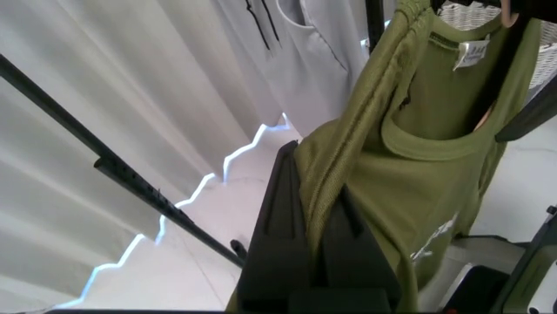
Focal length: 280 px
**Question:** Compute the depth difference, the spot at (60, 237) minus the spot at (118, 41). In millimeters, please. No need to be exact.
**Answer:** How much farther the spot at (60, 237) is than the spot at (118, 41) from the camera: 169 mm.

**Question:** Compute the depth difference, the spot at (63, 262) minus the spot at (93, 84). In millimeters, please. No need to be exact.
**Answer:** How much farther the spot at (63, 262) is than the spot at (93, 84) from the camera: 219 mm.

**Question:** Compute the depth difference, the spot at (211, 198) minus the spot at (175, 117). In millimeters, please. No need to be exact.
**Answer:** How much farther the spot at (211, 198) is than the spot at (175, 117) from the camera: 203 mm.

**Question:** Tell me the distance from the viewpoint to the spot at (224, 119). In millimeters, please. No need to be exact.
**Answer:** From the lens, the spot at (224, 119) is about 1326 mm away.

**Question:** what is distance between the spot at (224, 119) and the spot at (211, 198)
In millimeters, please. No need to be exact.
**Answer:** The spot at (211, 198) lies at a distance from the spot at (224, 119) of about 390 mm.

